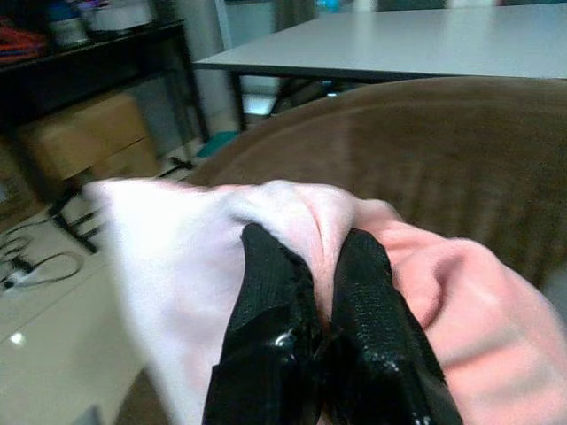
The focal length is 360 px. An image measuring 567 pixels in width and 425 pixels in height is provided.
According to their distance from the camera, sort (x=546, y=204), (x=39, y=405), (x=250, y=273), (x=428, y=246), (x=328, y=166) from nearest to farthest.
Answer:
(x=250, y=273)
(x=428, y=246)
(x=546, y=204)
(x=328, y=166)
(x=39, y=405)

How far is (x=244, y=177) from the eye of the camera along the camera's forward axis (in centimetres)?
50.7

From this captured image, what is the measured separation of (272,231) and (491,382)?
6.3 centimetres

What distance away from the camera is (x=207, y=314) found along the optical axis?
0.115 m

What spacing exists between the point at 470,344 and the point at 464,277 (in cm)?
1.8

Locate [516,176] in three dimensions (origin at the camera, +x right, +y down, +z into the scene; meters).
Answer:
(0.262, -0.038, 0.402)

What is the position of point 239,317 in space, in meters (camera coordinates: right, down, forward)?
(-0.008, 0.019, 0.064)

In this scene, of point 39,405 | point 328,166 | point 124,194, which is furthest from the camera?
point 39,405

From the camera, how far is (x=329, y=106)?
529mm

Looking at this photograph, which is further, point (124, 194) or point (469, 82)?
point (469, 82)

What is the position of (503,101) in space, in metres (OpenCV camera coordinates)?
(0.266, -0.132, 0.430)

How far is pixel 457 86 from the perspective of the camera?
18.51 inches

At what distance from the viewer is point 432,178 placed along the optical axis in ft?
1.476

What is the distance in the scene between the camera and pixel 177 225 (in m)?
0.138

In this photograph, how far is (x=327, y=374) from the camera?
0.211ft

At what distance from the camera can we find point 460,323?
0.089 meters

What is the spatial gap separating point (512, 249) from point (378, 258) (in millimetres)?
411

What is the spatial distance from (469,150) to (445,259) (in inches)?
15.07

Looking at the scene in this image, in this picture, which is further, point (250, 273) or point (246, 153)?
point (246, 153)

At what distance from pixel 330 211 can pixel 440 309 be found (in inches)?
1.63

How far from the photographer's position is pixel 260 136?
530mm

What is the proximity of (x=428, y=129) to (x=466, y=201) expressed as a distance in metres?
0.103

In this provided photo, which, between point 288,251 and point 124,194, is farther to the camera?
point 124,194
